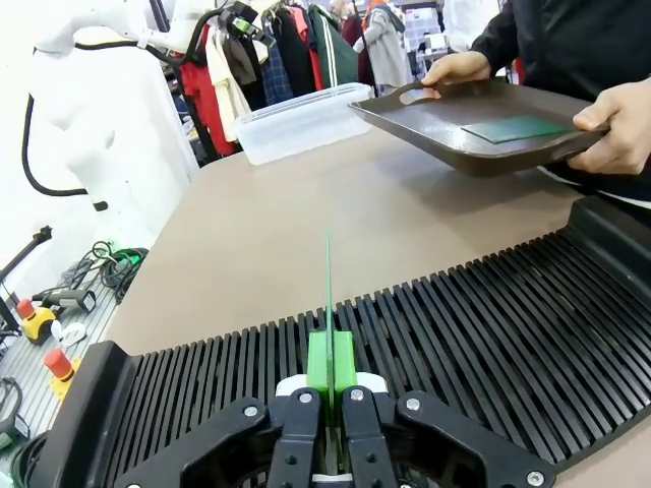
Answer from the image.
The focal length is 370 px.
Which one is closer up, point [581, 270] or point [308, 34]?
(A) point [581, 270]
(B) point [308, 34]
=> (A)
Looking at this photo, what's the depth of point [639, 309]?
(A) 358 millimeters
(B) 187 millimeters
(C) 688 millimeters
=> (B)
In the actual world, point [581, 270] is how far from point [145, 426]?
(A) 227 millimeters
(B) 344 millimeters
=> (B)
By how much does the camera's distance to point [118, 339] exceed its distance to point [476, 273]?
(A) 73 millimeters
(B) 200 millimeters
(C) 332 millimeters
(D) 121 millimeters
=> (A)
